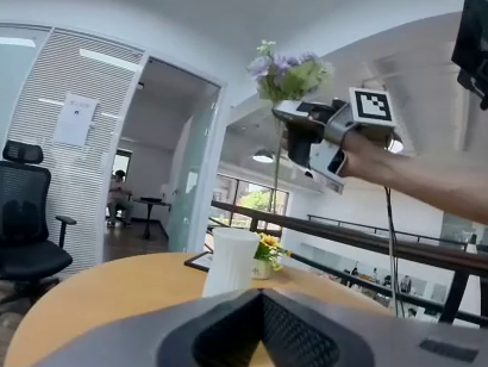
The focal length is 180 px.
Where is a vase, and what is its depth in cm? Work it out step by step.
Pixel: (232, 261)
Opposite edges: (212, 261), (252, 267)
Size in the image = √((252 − 212)² + (267 − 261)²) = 40 px
Real size ≈ 6.3 cm
Distance from the camera = focal length × real size / size in the image = 180 × 6.3 / 40 = 28.4 cm
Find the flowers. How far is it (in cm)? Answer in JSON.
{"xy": [287, 74], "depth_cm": 27.2}
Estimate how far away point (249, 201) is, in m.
5.36
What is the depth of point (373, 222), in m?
5.01
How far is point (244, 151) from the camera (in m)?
4.86
